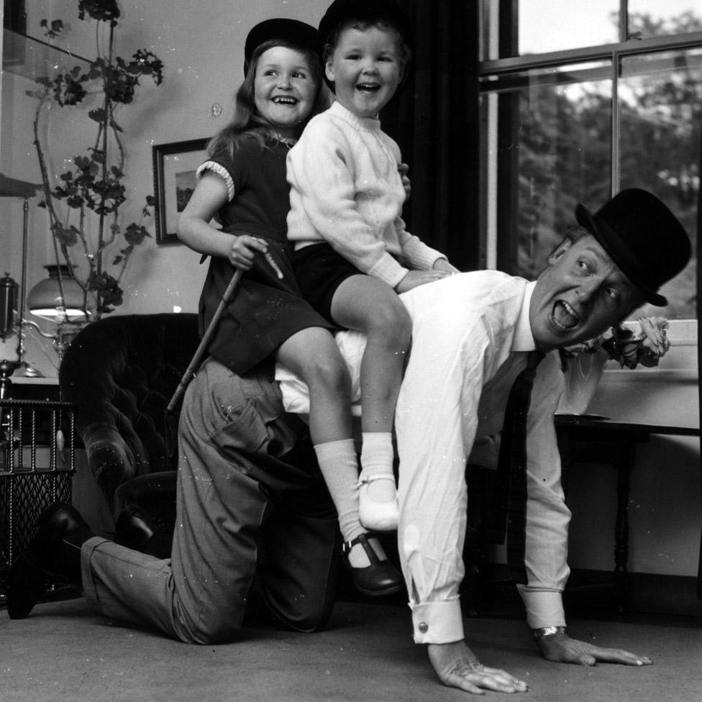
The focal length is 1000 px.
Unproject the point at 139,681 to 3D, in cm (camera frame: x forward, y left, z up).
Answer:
(201, 42, -66)

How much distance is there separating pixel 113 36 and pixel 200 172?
2.63 meters

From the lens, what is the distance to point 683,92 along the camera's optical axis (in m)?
3.72

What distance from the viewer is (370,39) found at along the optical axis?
2324 millimetres

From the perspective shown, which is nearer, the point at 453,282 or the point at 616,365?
the point at 453,282

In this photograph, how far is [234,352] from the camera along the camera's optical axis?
238 centimetres

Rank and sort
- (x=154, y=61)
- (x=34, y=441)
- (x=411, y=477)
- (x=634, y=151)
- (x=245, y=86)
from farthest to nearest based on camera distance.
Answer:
(x=154, y=61), (x=634, y=151), (x=34, y=441), (x=245, y=86), (x=411, y=477)

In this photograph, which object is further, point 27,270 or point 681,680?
point 27,270

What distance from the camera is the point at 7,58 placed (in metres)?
4.86

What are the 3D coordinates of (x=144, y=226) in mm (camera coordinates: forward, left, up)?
(4773, 983, 596)

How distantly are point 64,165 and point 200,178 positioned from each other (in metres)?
2.65

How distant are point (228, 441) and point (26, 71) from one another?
331cm

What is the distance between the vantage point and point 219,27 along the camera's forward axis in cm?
460

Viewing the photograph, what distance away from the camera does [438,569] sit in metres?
1.90

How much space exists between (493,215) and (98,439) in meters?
1.81

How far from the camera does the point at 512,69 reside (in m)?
3.96

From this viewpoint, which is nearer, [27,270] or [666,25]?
[666,25]

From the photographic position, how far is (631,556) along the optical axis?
352 centimetres

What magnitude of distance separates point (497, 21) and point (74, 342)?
6.86 feet

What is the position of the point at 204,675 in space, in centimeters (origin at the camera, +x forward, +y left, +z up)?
(207, 30, -67)

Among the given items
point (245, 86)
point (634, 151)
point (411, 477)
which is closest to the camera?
point (411, 477)

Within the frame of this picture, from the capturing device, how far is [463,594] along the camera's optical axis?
9.94ft

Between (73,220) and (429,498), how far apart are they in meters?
3.54
